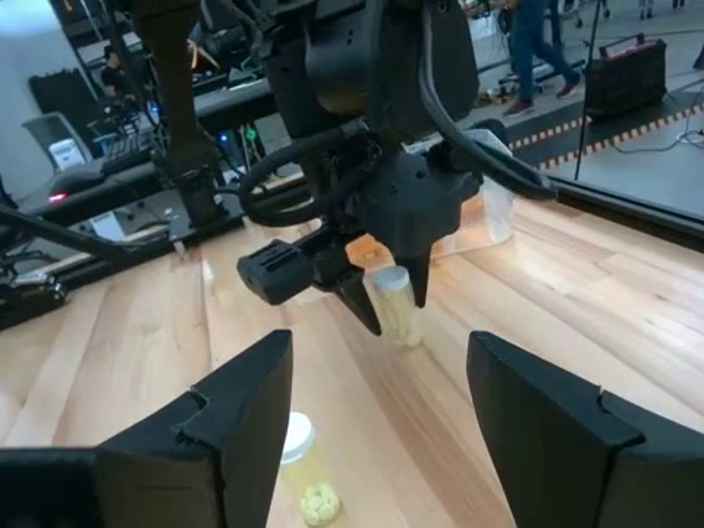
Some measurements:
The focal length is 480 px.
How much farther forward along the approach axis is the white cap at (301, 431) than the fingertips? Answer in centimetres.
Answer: 9.5
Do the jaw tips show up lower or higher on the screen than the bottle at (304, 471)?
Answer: Higher
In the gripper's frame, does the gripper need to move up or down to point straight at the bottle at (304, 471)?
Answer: down
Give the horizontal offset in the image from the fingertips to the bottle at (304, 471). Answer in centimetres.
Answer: 2.9 to the left
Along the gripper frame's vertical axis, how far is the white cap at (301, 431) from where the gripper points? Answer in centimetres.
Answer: 10.4 down
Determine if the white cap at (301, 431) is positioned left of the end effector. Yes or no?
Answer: Yes
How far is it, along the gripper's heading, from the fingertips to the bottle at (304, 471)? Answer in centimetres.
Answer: 9.1
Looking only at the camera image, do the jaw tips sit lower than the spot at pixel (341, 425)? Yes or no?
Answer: No
